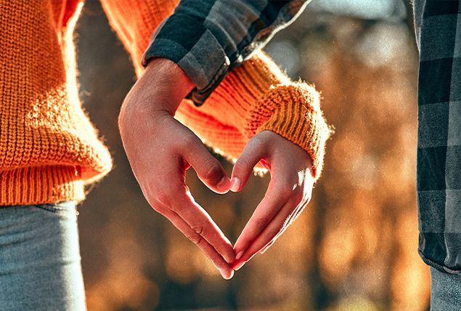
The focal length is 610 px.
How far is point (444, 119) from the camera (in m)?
0.601
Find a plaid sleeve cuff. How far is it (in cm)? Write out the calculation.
Position in the image: (190, 52)
Edges: (161, 24), (220, 81)
Span in the image = sqrt((220 - 161)^2 + (81 - 24)^2) = 82 px
Real span ≈ 9.3 cm
Distance = focal length * real span / span in the image = 610 * 9.3 / 82 = 69.2 cm
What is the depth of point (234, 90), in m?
0.743
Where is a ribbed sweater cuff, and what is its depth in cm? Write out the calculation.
Position in the image: (292, 119)
Edges: (264, 95), (324, 145)
Span in the image = sqrt((324 - 264)^2 + (145 - 95)^2) = 78 px
Real span ≈ 8.7 cm
Distance = focal length * real span / span in the image = 610 * 8.7 / 78 = 68.0 cm
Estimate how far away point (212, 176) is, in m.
0.611
